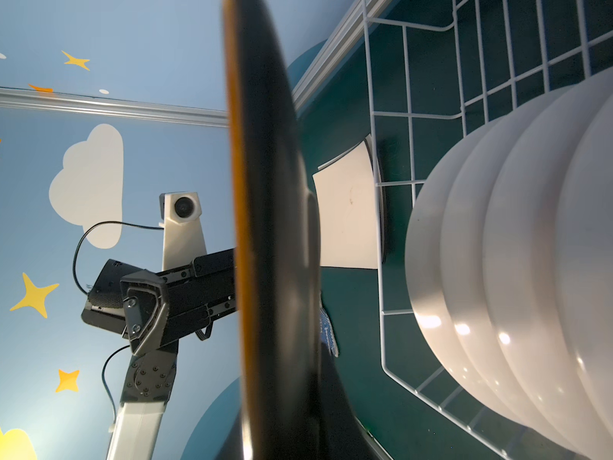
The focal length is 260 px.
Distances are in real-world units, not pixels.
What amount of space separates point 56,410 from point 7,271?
0.34 m

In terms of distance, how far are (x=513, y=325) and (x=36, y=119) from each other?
37.57 inches

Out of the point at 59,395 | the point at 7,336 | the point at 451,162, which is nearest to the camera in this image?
the point at 451,162

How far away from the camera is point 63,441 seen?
622 mm

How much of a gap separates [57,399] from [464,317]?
0.91 m

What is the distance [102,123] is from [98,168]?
11.6cm

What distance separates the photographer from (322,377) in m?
0.07

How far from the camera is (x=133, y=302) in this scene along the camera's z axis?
23.3cm

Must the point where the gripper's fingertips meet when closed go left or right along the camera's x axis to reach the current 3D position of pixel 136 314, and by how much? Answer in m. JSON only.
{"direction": "left", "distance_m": 0.150}

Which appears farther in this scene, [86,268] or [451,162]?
[86,268]

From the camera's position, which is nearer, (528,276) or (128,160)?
(528,276)

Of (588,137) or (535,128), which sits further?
(535,128)

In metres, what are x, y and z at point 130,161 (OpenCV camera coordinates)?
(-0.492, -0.180, 0.671)

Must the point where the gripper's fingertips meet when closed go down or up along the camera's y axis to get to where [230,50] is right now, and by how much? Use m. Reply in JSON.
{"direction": "up", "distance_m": 0.082}

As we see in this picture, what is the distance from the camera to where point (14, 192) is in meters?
0.57

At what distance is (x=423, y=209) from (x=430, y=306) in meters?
0.06

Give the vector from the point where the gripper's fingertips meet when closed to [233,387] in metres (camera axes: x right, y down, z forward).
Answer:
(-0.212, 0.394, 0.691)

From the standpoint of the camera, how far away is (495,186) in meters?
0.14

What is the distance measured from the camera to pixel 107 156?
2.125ft

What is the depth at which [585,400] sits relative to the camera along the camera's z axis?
12.0cm

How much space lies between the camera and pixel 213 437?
2.511ft

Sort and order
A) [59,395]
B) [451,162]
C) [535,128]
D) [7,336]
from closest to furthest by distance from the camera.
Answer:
[535,128]
[451,162]
[7,336]
[59,395]

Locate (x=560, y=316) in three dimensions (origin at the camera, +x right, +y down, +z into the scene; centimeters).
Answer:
(10.0, 3.2, 11.3)

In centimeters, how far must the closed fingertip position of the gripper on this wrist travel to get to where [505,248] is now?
11.3

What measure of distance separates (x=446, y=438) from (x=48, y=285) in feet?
2.86

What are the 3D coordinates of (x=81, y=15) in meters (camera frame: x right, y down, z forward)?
(-0.375, -0.333, 0.375)

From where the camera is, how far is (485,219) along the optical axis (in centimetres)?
14.0
